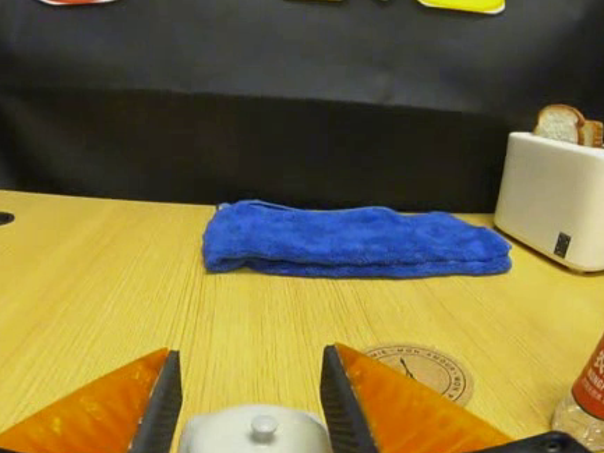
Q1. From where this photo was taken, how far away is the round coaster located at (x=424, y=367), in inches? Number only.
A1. 11.2

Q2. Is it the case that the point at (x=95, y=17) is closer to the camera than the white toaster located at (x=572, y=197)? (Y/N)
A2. N

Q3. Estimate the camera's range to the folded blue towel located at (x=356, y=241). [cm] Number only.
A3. 43.6

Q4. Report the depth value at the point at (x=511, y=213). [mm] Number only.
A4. 539

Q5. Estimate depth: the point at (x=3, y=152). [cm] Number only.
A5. 60.4

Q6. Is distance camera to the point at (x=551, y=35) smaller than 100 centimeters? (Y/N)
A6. Y

